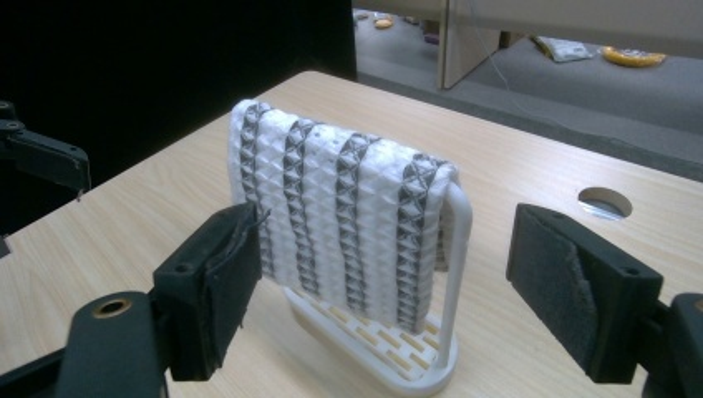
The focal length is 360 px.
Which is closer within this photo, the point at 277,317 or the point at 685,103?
the point at 277,317

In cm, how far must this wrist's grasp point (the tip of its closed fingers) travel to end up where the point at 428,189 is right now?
4.4

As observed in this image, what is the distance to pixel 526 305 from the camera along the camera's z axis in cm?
30.7

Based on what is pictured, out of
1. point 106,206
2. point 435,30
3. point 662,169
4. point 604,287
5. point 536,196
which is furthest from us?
point 435,30

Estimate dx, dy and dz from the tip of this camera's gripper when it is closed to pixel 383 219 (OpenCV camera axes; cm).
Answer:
(0.7, 0.3, 5.7)

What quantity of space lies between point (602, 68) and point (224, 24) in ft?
5.764

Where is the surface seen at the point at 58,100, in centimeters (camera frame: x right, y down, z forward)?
(-76.1, -25.7, 93.2)

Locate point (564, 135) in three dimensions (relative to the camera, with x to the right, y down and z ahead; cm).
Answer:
(85.5, -25.5, 143.4)

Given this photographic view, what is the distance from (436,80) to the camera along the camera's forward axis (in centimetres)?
178.0

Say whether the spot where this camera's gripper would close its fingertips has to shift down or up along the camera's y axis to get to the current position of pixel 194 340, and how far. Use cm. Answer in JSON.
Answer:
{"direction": "down", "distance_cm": 2.0}

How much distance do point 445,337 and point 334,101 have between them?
45.3 centimetres

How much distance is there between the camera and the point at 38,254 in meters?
0.421

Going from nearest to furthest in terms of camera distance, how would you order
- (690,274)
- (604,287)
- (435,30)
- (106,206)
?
(604,287)
(690,274)
(106,206)
(435,30)

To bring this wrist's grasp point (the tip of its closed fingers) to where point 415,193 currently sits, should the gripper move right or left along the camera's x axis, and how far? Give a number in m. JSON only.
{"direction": "right", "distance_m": 0.018}

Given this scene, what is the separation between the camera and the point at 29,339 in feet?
1.120

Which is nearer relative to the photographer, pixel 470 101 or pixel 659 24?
pixel 659 24

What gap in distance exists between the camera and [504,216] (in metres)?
0.381

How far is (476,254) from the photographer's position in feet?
1.150

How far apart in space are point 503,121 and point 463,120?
3.808 feet

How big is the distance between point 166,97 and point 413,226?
1234 mm

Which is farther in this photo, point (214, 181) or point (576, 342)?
point (214, 181)

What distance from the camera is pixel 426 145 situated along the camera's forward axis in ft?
1.591

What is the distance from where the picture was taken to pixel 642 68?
5.629 ft

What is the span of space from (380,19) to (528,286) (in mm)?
2785

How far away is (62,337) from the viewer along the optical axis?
0.338 m

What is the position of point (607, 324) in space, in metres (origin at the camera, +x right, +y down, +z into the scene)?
(0.049, 0.024, 0.068)

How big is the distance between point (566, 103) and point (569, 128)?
19.6 centimetres
